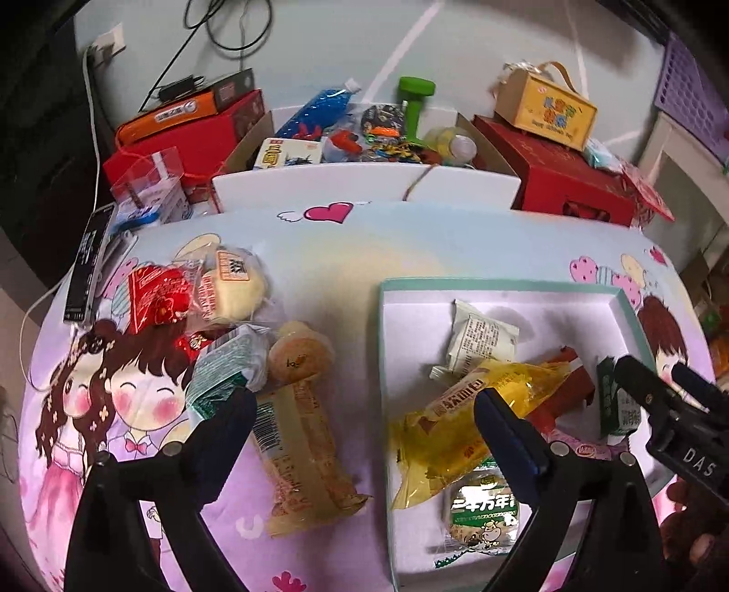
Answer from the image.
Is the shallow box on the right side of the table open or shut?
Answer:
Open
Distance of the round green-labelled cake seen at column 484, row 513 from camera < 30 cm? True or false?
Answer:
true
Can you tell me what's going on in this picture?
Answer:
Black robotic grippers reach over a table with a cartoon-patterned cover, where wrapped snacks lie on the surface and in a shallow box, with more boxes and clutter along the wall behind.
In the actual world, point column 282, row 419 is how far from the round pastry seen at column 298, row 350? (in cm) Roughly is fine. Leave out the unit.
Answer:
5
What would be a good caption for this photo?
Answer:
Robot grippers at work over a colourful table of packaged snacks.
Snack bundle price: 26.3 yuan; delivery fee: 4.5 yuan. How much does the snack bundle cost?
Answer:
The snack bundle costs 26.3 yuan.
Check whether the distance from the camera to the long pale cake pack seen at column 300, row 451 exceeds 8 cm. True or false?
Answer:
true
